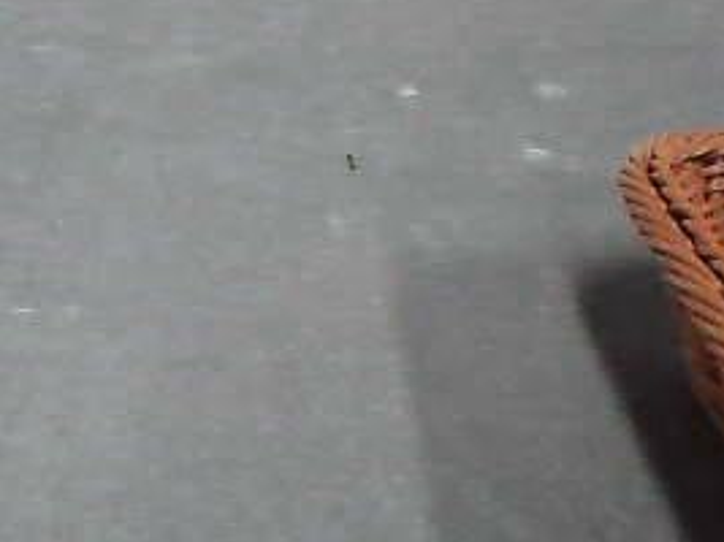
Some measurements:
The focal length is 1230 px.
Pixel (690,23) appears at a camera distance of 67 centimeters.
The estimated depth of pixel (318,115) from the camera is 54 centimeters.
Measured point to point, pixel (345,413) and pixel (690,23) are 39 centimeters apart.
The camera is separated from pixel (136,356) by 37 centimeters.
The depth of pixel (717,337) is 29 centimeters.
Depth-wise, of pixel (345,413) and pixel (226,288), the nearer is pixel (345,413).
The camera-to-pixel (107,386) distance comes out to 36 centimeters.
